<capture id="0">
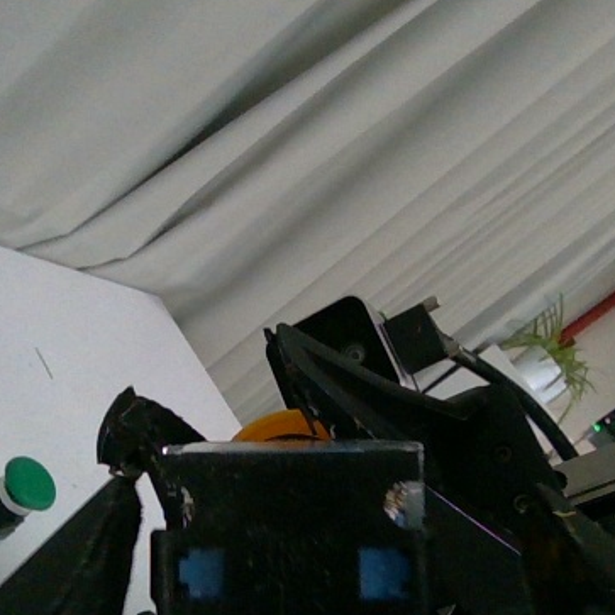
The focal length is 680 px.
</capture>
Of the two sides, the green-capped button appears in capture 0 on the left.
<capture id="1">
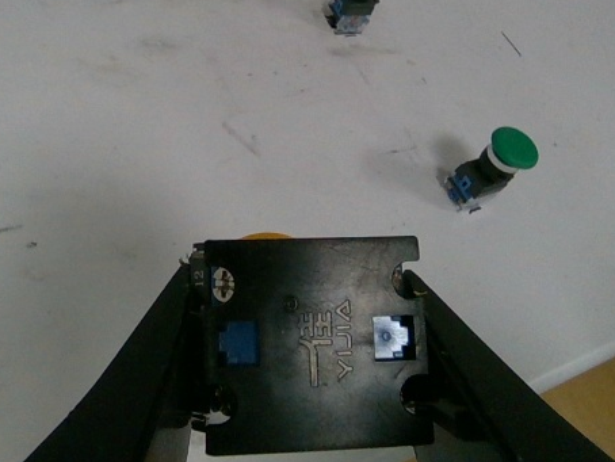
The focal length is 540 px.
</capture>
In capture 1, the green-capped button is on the right.
